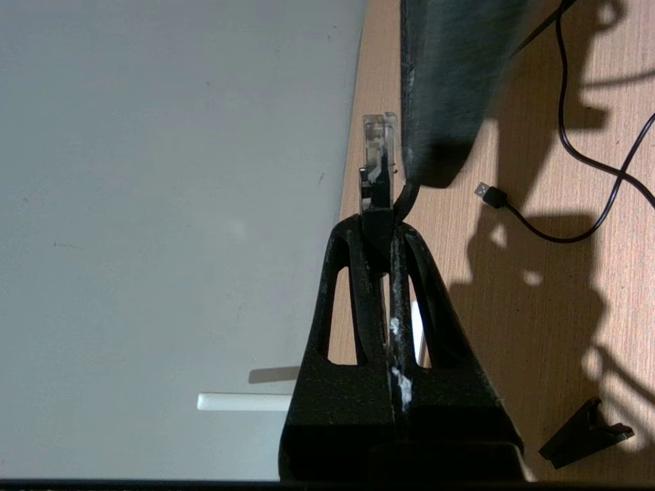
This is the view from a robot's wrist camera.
Question: As seen in the photo, which lies farther from the camera: the spot at (318, 107) or the spot at (4, 99)?
Answer: The spot at (318, 107), I'd say.

Question: As seen in the photo, which lies farther from the camera: the spot at (520, 108) or the spot at (224, 313)?
Answer: The spot at (224, 313), I'd say.

Question: As seen in the photo, which lies farther from the camera: the spot at (639, 417) or the spot at (128, 85)?
Answer: The spot at (128, 85), I'd say.

Question: Is the spot at (628, 34) at less than 6.6 inches from the camera?
Answer: No.

Question: Tell me how far it is between the spot at (128, 85) and the spot at (4, 99). Roughly is fine.
Answer: About 3 inches, straight-line.

Question: What's the straight distance from the spot at (628, 34) over to the spot at (318, 107)? Roughly is fine.
Answer: Estimated: 12 inches.

